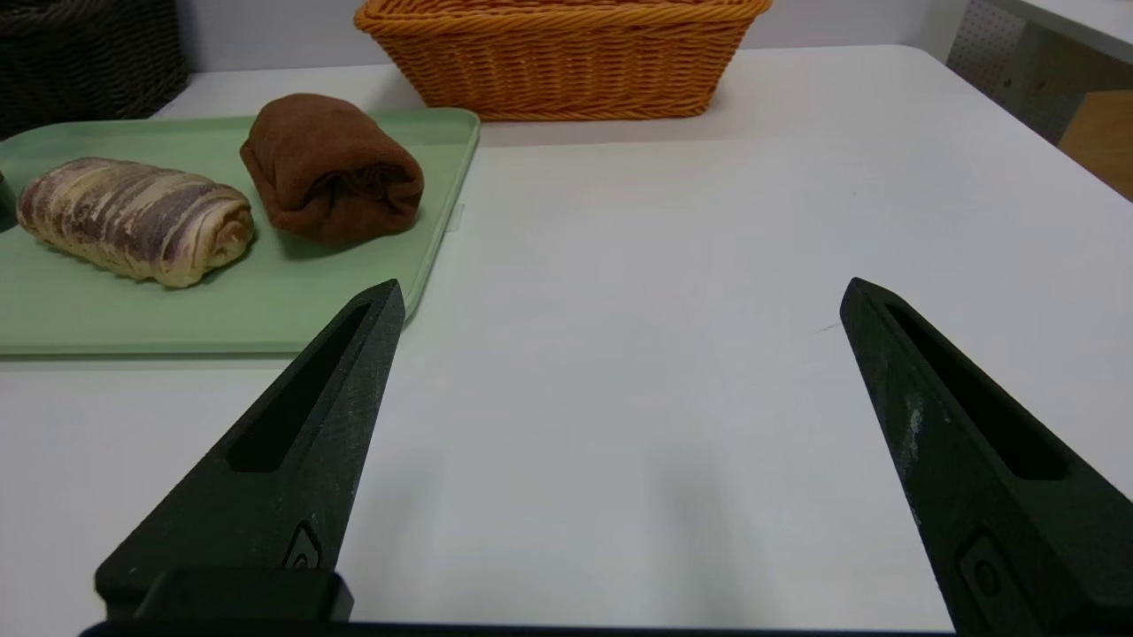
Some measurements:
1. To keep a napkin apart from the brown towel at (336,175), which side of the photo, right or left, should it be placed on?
Right
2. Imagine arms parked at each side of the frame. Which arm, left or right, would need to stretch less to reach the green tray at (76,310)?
Left
